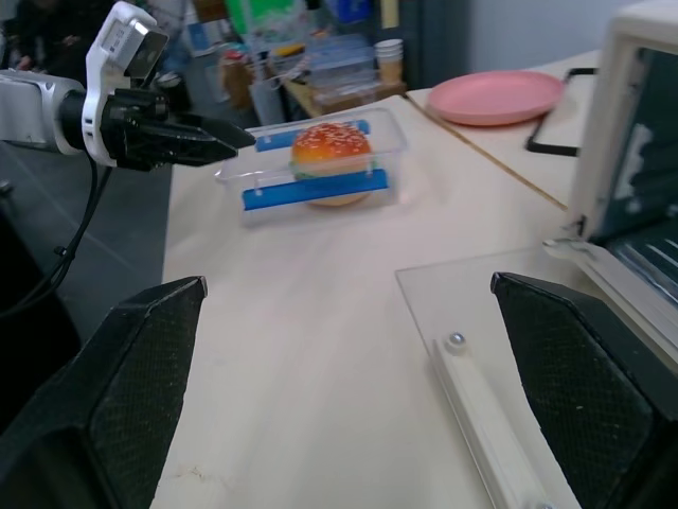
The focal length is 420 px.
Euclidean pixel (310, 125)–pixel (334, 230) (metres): 0.14
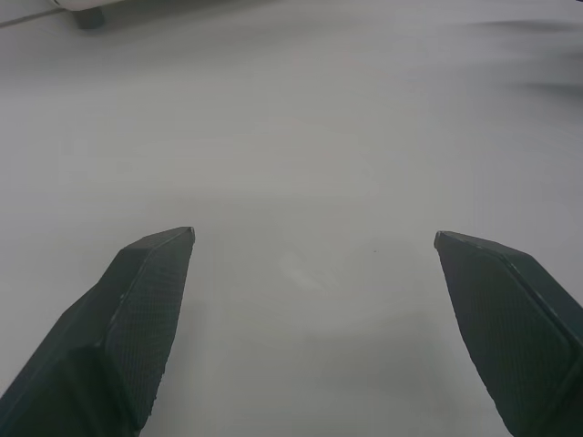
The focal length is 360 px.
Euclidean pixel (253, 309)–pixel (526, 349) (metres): 0.07
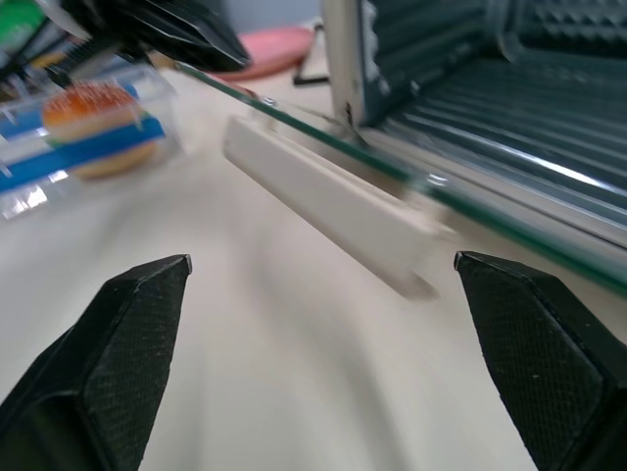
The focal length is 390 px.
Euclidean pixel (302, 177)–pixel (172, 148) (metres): 0.28
